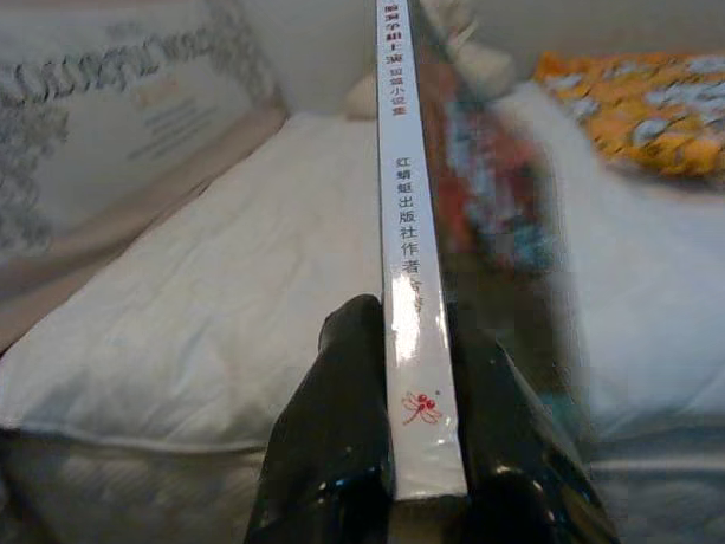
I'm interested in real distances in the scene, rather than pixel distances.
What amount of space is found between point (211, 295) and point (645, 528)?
550 mm

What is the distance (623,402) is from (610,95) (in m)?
0.88

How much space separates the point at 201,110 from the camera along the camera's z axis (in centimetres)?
119.2

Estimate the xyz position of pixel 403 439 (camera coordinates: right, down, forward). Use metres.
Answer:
(0.005, 0.022, 0.063)

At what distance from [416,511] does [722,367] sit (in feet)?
1.57

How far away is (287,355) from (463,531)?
18.83 inches

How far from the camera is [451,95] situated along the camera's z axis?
0.17 meters

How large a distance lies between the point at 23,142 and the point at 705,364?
92.5 centimetres

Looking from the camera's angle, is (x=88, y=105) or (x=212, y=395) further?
(x=88, y=105)

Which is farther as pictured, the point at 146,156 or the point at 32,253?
the point at 146,156

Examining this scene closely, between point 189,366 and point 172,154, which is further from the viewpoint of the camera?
point 172,154

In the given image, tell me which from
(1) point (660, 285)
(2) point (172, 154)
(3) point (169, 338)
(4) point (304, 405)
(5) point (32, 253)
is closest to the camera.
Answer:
(4) point (304, 405)

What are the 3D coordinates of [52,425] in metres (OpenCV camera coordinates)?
(-0.345, 0.171, 0.541)

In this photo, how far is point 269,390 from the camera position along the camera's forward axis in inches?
19.81

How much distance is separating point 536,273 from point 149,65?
111.4 cm

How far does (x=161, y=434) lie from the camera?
1.690ft

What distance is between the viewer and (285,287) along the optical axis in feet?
2.06

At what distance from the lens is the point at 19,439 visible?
548 millimetres

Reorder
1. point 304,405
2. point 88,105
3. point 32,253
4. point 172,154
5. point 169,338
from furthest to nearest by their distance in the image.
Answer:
point 172,154, point 88,105, point 32,253, point 169,338, point 304,405

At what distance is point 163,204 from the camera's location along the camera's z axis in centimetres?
98.3

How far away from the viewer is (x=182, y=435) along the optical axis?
1.667ft

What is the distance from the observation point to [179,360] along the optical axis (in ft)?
1.83

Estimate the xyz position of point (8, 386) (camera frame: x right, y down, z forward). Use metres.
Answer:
(-0.414, 0.134, 0.569)
